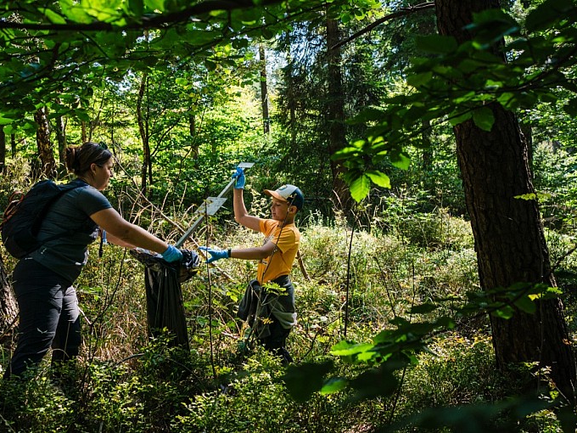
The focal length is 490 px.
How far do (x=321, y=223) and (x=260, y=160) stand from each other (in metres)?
7.89

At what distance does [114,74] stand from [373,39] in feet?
42.7

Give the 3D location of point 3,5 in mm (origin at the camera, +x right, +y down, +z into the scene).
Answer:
(-832, -617, 1409)

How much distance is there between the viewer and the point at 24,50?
2350 mm

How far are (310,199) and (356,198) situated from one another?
10577 millimetres

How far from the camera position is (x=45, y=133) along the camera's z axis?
9.05 metres

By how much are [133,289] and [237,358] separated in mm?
1853

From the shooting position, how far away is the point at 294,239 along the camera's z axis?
4.05 m

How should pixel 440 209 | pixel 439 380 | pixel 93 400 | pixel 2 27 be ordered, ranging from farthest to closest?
pixel 440 209, pixel 439 380, pixel 93 400, pixel 2 27

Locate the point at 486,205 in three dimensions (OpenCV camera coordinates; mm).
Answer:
(1351, -73, 3364)

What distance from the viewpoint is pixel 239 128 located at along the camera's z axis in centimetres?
1770

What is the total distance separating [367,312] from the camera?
16.9 ft

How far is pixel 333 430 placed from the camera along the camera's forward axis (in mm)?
2580

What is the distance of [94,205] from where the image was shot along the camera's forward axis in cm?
301

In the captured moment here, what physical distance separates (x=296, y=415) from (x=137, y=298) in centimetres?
267

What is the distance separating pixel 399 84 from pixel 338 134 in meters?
6.26

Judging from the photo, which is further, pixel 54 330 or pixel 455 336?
pixel 455 336

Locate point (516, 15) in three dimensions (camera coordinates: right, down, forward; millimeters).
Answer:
(4914, -4332, 10653)

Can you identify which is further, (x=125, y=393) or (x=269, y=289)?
(x=269, y=289)

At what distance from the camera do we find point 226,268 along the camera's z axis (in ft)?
19.0

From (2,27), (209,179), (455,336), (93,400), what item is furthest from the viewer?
(209,179)

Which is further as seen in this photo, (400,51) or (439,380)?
(400,51)

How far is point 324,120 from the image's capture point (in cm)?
1340
